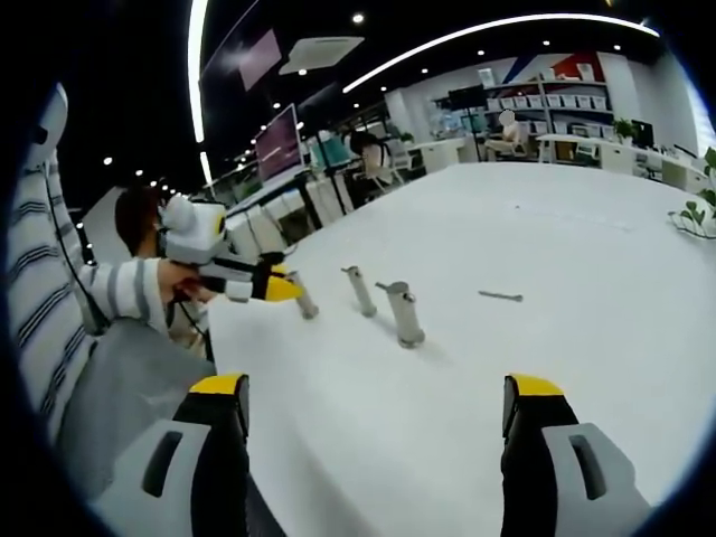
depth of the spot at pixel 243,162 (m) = 4.28
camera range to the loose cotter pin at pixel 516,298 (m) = 0.22
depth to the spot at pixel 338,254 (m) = 0.47
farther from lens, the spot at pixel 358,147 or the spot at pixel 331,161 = spot at pixel 358,147
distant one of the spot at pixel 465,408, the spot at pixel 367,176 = spot at pixel 367,176
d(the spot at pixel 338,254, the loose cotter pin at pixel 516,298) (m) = 0.34
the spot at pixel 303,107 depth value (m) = 1.65
